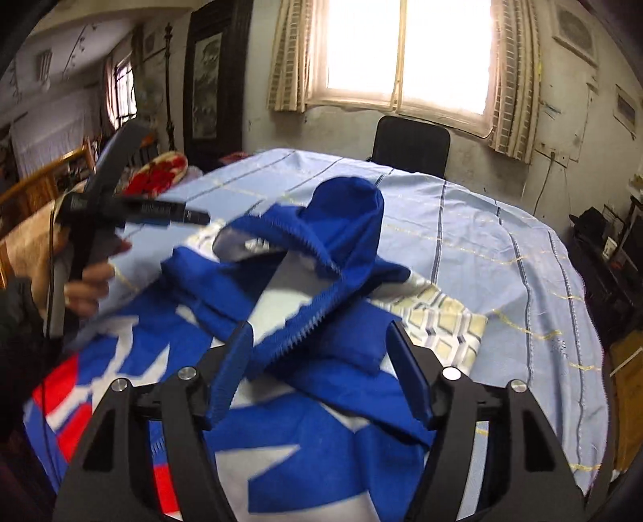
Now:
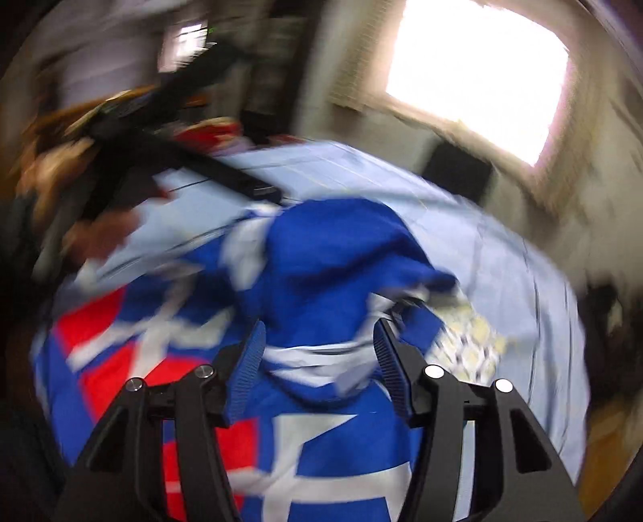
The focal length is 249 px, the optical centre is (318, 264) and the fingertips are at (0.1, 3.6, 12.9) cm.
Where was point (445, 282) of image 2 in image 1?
[397, 271]
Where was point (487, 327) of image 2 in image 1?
[458, 306]
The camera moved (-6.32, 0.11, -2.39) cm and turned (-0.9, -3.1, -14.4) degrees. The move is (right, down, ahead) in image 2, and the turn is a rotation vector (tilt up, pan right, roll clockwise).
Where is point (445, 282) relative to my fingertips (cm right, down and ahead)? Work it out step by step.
In image 1: (397, 271)
Lens distortion: too large to triangulate
Depth ≈ 25.8 cm
Right of the camera ≈ 14.5 cm
Down from the camera ≈ 2.1 cm
From the fingertips = (right, down, depth) − fingertips = (14.5, 2.1, 25.8) − (0.1, 3.6, 12.9) = (14.4, -1.5, 12.9) cm
Between the fingers? no
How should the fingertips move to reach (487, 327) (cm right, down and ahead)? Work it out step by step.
In image 1: (458, 306)
Lens distortion: too large to triangulate
Depth ≈ 24.1 cm
Right of the camera ≈ 20.3 cm
Down from the camera ≈ 7.6 cm
From the fingertips = (right, down, depth) − fingertips = (20.3, 7.6, 24.1) − (0.1, 3.6, 12.9) = (20.2, 4.0, 11.2) cm
Between the fingers? no
